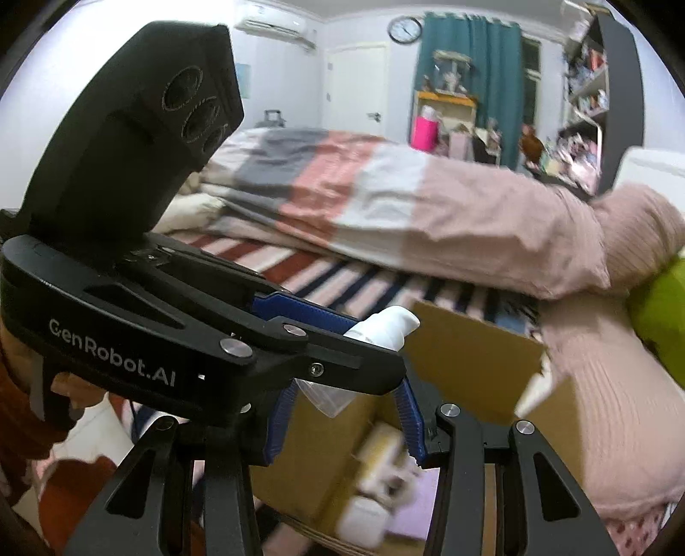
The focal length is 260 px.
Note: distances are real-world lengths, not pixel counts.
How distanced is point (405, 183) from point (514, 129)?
2402mm

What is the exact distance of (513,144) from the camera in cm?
188.8

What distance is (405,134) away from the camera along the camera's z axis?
2.575m

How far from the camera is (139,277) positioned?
6.1 cm

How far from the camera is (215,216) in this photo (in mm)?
680

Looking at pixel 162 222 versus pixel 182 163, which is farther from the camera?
pixel 162 222

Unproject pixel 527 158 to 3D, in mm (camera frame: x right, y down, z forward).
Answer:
(1578, -1135, 1614)

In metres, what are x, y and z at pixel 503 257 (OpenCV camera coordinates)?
(0.305, -0.065, 0.427)

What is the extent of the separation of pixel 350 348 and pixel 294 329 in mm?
21

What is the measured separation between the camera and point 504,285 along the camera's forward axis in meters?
0.443

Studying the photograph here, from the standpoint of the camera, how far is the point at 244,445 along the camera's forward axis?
0.060 metres

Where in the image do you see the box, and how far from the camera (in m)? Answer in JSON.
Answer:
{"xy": [470, 363], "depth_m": 0.195}

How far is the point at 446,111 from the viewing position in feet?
6.913

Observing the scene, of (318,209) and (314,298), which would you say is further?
(318,209)

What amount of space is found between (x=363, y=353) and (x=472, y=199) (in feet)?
1.725

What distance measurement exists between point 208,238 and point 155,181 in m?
0.667

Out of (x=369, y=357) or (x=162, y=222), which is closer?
(x=369, y=357)

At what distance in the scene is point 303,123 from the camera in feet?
9.128
